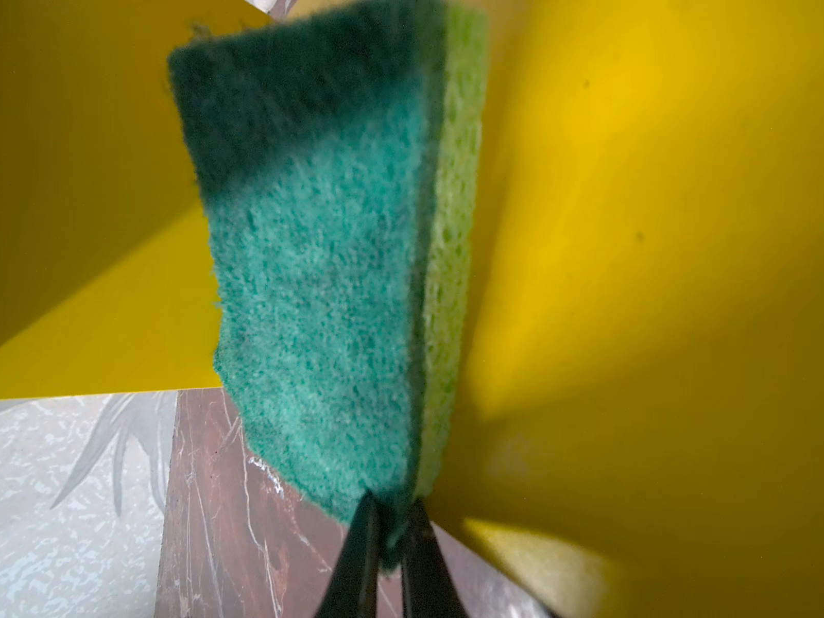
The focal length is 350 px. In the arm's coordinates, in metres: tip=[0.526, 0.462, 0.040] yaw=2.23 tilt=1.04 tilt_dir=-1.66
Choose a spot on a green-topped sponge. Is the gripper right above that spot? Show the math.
Green-topped sponge: at (327, 278)
Spot straight below the gripper: (413, 499)
Error right in the image ≈ 0.006 m, after correcting for the viewing angle (in raw pixels, the point is left of the landing spot)
Error up in the image ≈ 0.055 m
Image right, in the arm's axes = (cos(yaw), sin(yaw)) = (cos(2.23), sin(2.23)) = (-0.612, 0.790)
Image up, in the arm's axes = (-sin(yaw), cos(yaw)) = (-0.790, -0.612)
Move = error right × image right + error up × image up = 0.006 × (-0.612, 0.790) + 0.055 × (-0.790, -0.612) = (-0.047, -0.029) m
New position = tip + move = (0.526, 0.462) + (-0.047, -0.029) = (0.479, 0.433) m
Length of the move = √((-0.047)² + (-0.029)²) = 0.055 m
Lined up (within 0.02 m)? 0.055 ≥ 0.02, so no
